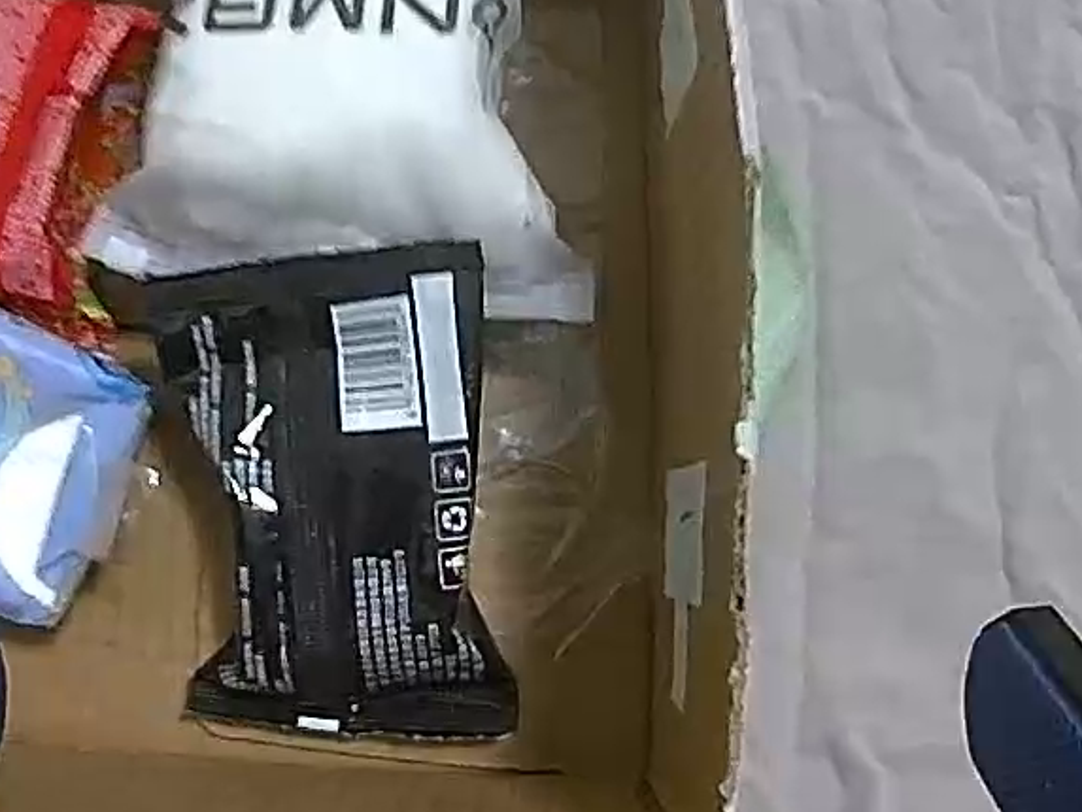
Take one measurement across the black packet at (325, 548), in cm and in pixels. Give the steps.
Actual size ≈ 11.7 cm
Endpoints: (301, 259), (341, 733)
Apparent size = √((341 − 301)² + (733 − 259)²) = 476 px
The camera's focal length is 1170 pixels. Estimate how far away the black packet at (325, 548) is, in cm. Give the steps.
Distance from the camera = focal length × actual size ÷ apparent size = 1170 × 11.7 ÷ 476 = 28.8 cm
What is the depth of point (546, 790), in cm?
26.3
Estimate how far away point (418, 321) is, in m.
0.27
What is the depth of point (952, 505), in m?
0.30
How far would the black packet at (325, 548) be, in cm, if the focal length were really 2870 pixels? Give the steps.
Distance from the camera = focal length × actual size ÷ apparent size = 2870 × 11.7 ÷ 476 = 70.5 cm
